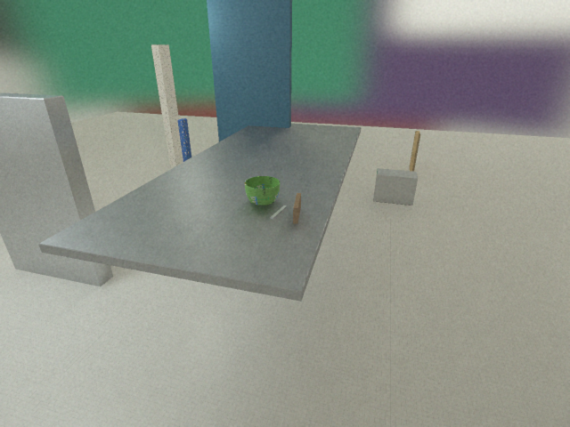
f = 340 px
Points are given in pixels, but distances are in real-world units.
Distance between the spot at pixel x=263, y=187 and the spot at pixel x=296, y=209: 10.1 inches
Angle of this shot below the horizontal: 26°
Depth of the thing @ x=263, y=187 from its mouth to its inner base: 2.5 inches
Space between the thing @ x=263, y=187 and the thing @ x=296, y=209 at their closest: 2.8 inches
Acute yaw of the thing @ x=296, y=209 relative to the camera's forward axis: 7°
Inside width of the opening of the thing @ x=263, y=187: 4.6 inches
